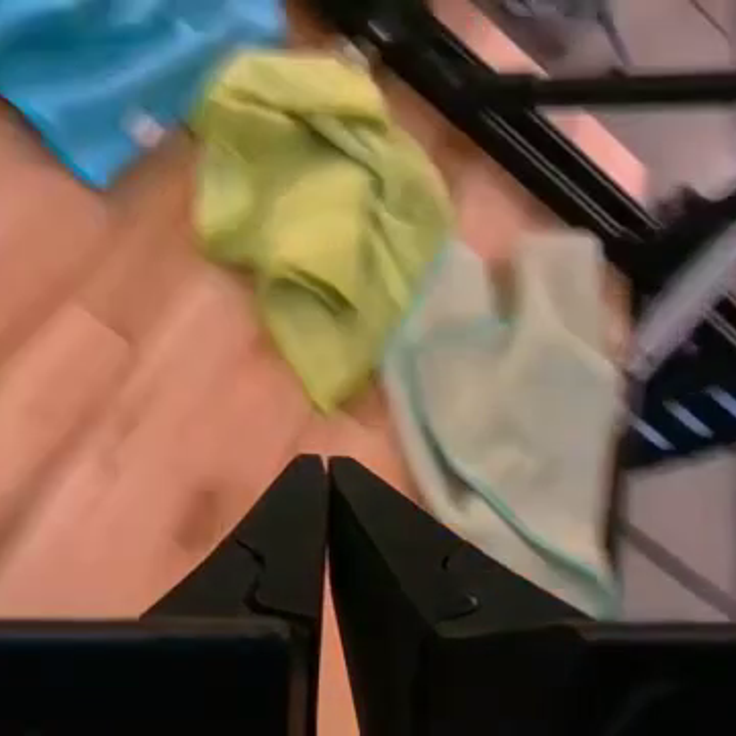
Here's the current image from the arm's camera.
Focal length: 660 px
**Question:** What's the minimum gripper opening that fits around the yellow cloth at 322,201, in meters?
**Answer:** 0.184 meters or so.

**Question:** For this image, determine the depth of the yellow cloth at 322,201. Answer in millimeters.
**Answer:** Approximately 407 millimeters.

